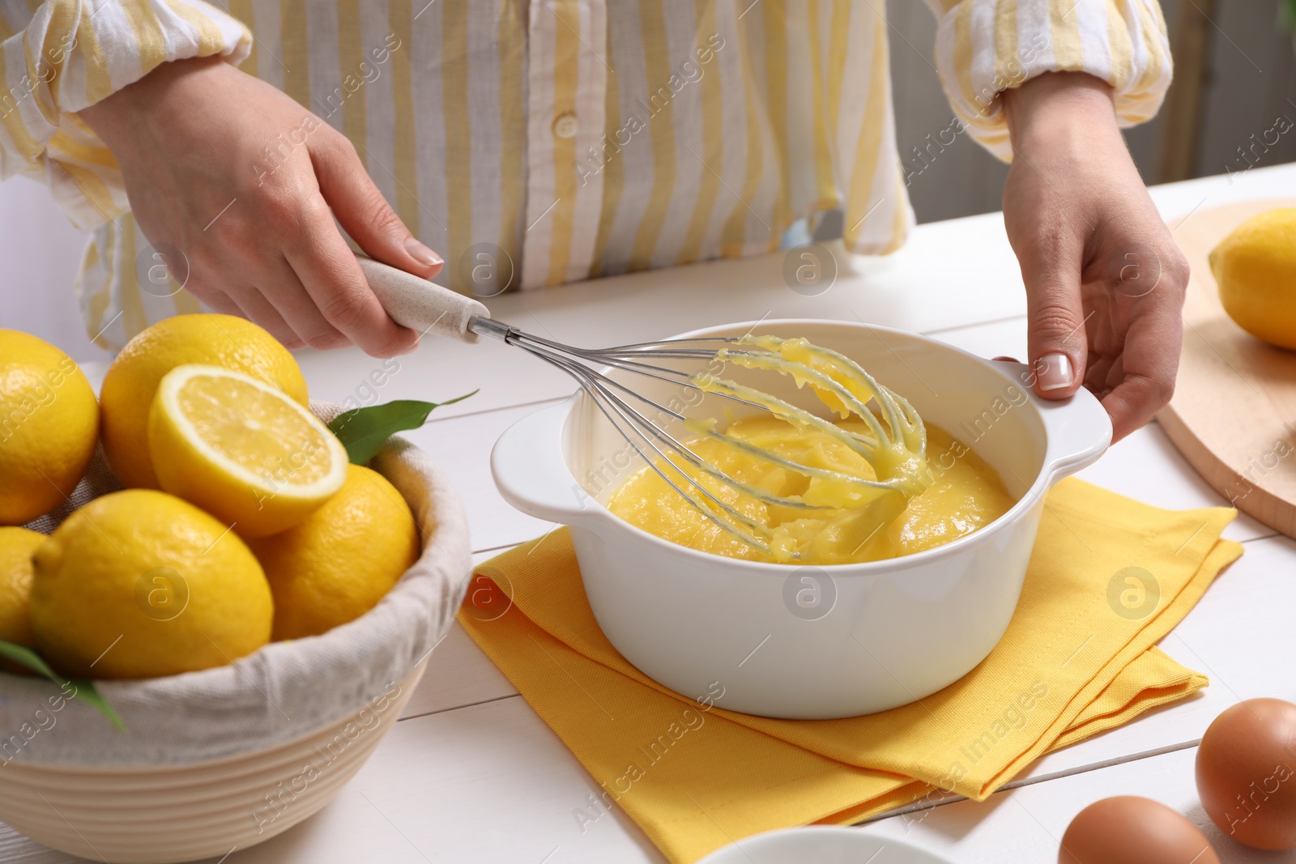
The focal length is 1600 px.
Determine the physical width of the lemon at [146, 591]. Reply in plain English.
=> Looks like 5.7 centimetres.
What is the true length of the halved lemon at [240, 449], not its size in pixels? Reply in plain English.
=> Looks like 6.6 centimetres.
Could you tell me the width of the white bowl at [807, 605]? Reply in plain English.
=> Best guess: 20.3 centimetres.
